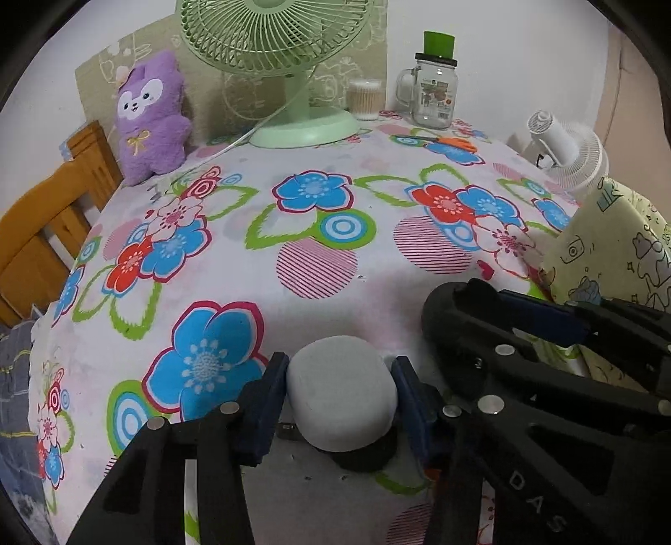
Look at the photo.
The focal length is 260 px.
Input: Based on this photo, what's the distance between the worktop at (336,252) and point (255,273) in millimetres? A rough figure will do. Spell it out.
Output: Fifty-six millimetres
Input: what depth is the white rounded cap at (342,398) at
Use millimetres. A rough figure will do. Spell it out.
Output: Ninety-four millimetres
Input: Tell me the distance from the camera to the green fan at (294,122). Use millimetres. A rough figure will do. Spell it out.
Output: Three hundred thirteen millimetres
